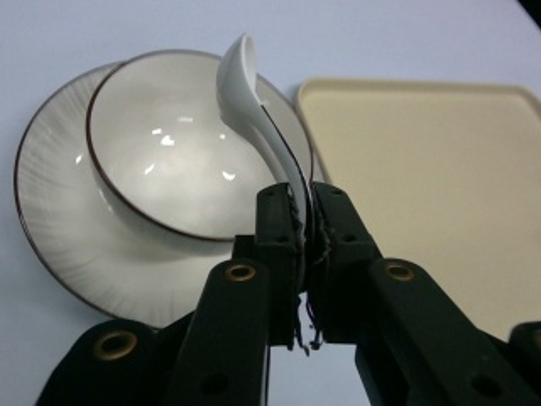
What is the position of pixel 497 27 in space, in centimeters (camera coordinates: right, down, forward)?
(36.0, -27.7, 58.3)

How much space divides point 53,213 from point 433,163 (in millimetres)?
322

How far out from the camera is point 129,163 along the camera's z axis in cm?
20.5

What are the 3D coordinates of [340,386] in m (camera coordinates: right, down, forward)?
(0.043, 0.112, 0.223)

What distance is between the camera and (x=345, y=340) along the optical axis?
0.086 metres

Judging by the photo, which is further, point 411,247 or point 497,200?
point 497,200

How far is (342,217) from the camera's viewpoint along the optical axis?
9.4 cm

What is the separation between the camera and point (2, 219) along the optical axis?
194 millimetres

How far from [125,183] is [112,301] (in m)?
0.067

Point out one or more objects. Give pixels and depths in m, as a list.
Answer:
- bowl (178, 161): 0.231 m

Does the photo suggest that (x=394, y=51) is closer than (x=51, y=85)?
No

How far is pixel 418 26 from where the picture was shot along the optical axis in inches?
18.92

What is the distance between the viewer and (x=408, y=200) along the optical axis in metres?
0.319

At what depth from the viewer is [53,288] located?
0.189 metres

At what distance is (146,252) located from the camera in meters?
0.204

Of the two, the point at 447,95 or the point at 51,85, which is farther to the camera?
the point at 447,95

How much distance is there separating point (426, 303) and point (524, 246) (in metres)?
0.362

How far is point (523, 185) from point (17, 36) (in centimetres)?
48.4
